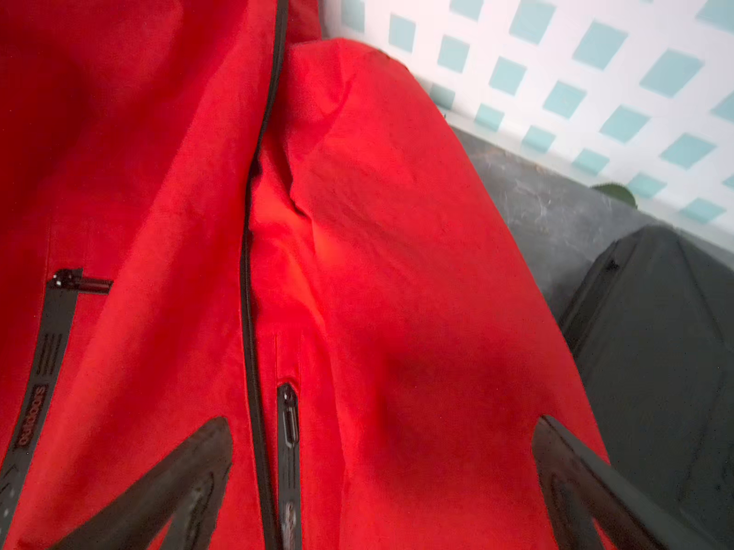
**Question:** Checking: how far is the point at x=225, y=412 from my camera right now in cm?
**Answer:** 20.4

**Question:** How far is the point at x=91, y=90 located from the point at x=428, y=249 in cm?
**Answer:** 25.3

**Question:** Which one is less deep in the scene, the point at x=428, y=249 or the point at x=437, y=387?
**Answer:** point at x=437, y=387

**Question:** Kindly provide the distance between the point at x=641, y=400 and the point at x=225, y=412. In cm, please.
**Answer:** 25.7

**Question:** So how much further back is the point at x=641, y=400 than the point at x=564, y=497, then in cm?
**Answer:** 10.0

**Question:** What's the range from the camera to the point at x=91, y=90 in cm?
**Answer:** 21.9

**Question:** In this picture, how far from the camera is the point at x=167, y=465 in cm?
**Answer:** 7.8

